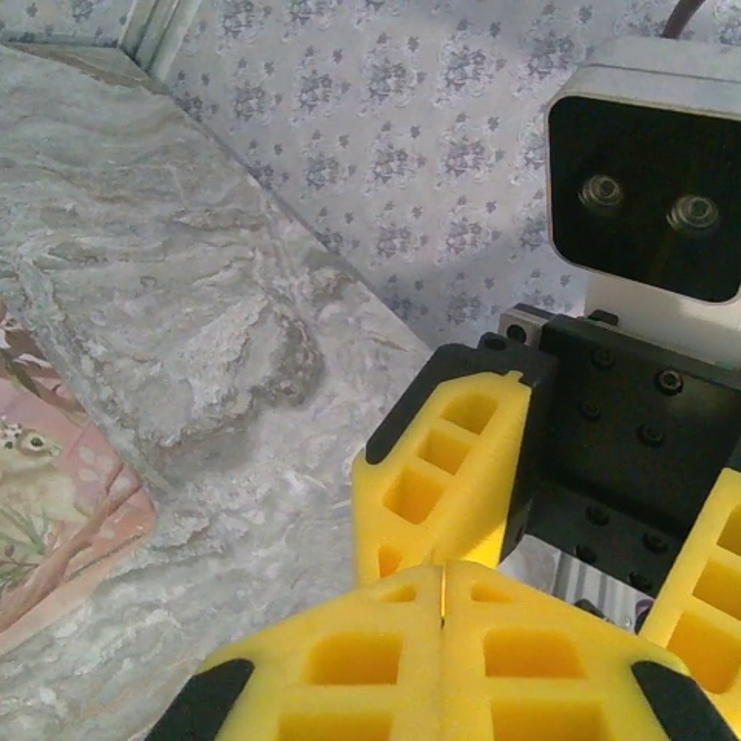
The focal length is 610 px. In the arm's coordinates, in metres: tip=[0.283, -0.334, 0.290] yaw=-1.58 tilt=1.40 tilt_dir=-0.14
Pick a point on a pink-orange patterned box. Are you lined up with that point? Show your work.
Pink-orange patterned box: pixel (8, 479)
Going straight down, the gripper lands: below the image
Error right in the image ≈ -0.080 m
Error up in the image ≈ 0.109 m
Image right, in the arm's axes = (cos(yaw), sin(yaw)) = (cos(-1.58), sin(-1.58)) = (-0.009, -1.000)
Image up, in the arm's axes = (-sin(yaw), cos(yaw)) = (1.000, -0.009)
Move = error right × image right + error up × image up = -0.080 × (-0.009, -1.000) + 0.109 × (1.000, -0.009) = (0.110, 0.079) m
Goal = tip + move = (0.283, -0.334) + (0.110, 0.079) = (0.393, -0.255) m
Length of the move = √(0.110² + 0.079²) = 0.135 m
Lined up (within 0.02 m)? 0.135 ≥ 0.02, so no
